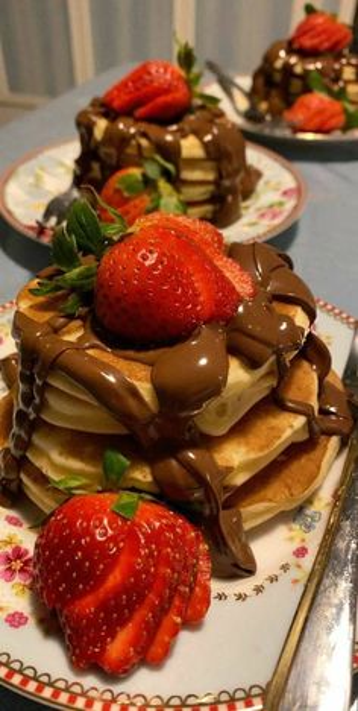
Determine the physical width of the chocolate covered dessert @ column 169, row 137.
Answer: 10.0 cm
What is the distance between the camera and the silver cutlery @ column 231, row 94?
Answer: 78.1 cm
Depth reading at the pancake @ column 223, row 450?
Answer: 42.3 cm
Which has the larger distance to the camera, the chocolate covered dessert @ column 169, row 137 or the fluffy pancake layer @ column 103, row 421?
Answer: the chocolate covered dessert
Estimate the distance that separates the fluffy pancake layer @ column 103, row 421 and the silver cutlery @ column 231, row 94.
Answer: 41.8 cm
